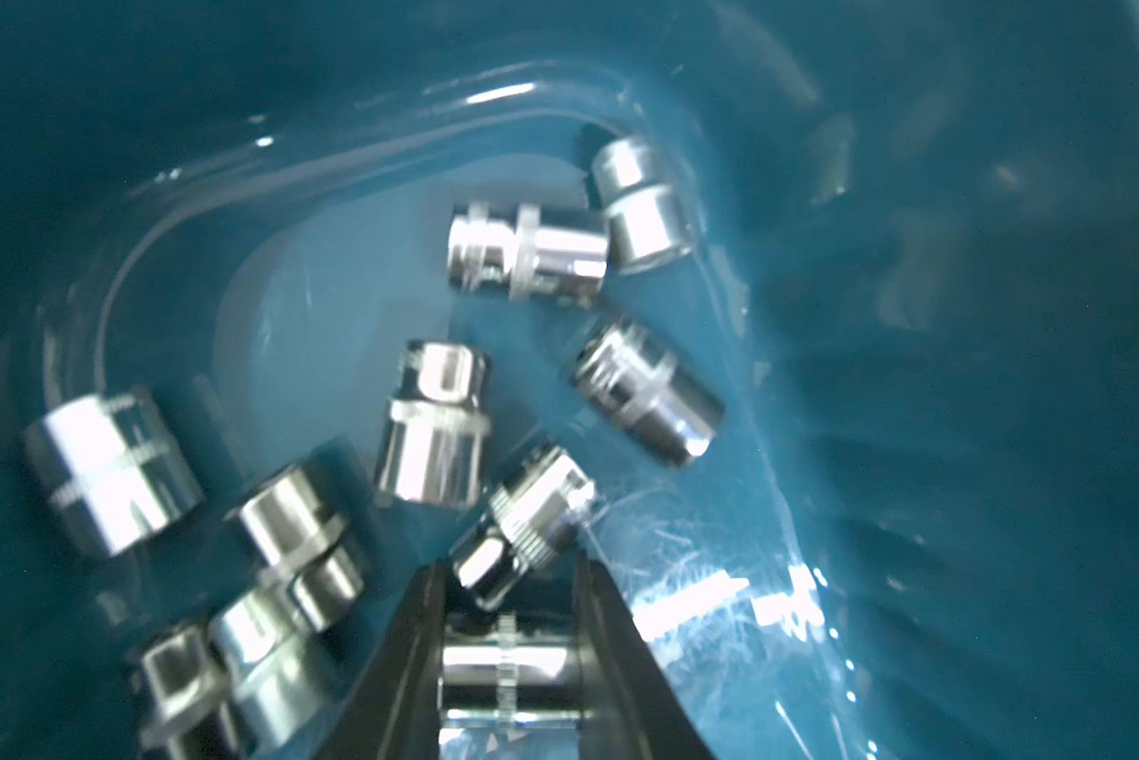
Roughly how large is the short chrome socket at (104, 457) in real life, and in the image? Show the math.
Physical size ≈ 2.6 cm
Edges: (74, 400), (147, 537)
Size in the image = √((147 − 74)² + (537 − 400)²) = 155 px
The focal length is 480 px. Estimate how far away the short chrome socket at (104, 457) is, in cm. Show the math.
Distance from the camera = focal length × physical size ÷ size in the image = 480 × 2.6 ÷ 155 = 8.1 cm
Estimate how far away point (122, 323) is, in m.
0.094
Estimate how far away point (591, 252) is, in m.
0.088
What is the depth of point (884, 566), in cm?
9.7
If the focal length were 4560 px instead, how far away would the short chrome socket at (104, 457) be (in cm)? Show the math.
Distance from the camera = focal length × physical size ÷ size in the image = 4560 × 2.6 ÷ 155 = 76.5 cm
